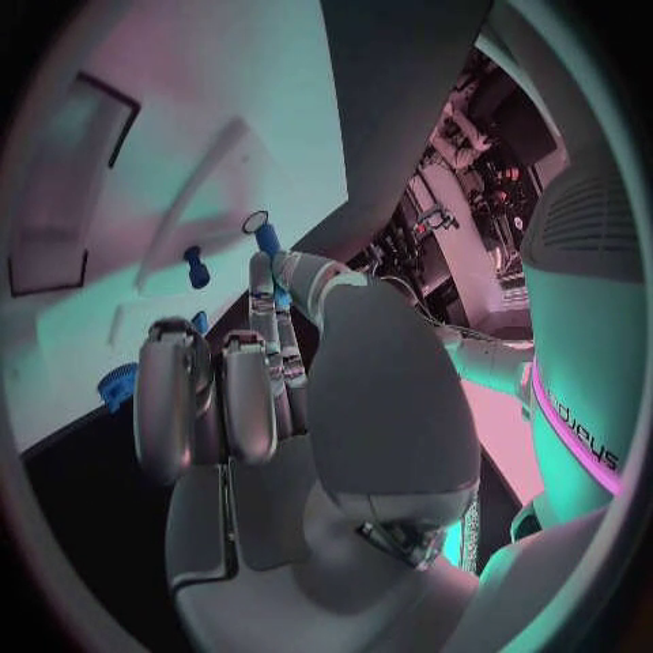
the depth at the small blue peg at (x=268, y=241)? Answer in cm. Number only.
13.3
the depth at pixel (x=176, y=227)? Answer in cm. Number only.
7.7
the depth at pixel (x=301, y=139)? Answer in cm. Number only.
9.2
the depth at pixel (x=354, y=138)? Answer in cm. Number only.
11.7
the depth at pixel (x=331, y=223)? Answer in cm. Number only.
24.7
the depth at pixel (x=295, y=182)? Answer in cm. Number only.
12.7
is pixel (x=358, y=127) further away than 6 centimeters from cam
Yes
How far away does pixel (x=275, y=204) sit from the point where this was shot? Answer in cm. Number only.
13.2
